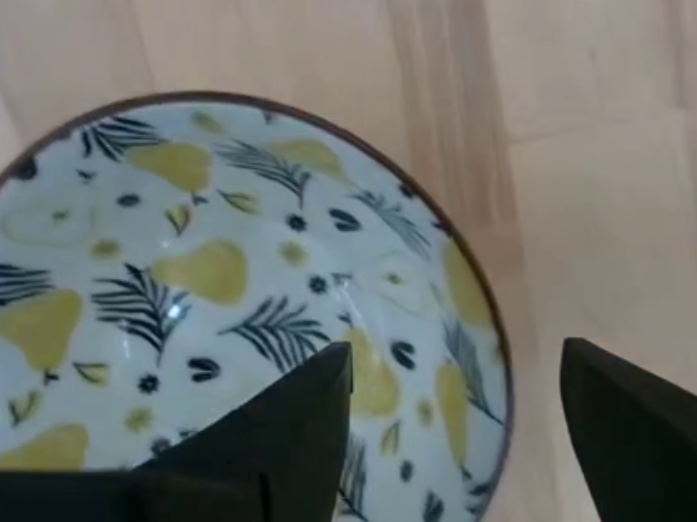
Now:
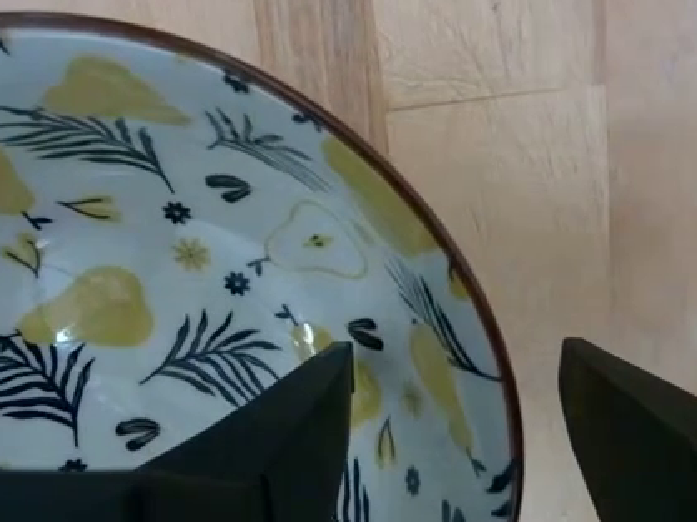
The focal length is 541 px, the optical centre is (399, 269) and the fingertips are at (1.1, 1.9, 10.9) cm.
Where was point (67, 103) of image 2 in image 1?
[276, 149]
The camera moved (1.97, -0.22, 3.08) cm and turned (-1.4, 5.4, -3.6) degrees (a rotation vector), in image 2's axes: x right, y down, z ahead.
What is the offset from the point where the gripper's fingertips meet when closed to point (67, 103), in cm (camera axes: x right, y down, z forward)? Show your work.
Same point in image 1: (276, 149)
Lens distortion: small
Without the rotation = (276, 149) rotated by (1.4, -5.4, 3.6) degrees = (229, 122)
Shift in x = 229 - 67 = 162 px
Pixels from centre = 229 - 399 = -170 px
Depth = (focal length * move right - pixels from centre * move ahead) / shift = (541 * 1.97 - (-170) * 3.08) / 162 = (1065.77 - (-523.6)) / 162 = 1589.37 / 162 = 9.8 cm
Right of the camera = (x - centre x) * depth / focal length = (67 - 399) * 9.8 / 541 = -6.0 cm
Down from the camera = (y - centre y) * depth / focal length = (103 - 269) * 9.8 / 541 = -3.0 cm
From the fingertips = (right, down, depth) - fingertips = (-6.0, -3.0, 9.8) - (1.1, 1.9, 10.9) = (-7.1, -4.9, -1.1) cm
Between the fingers? no
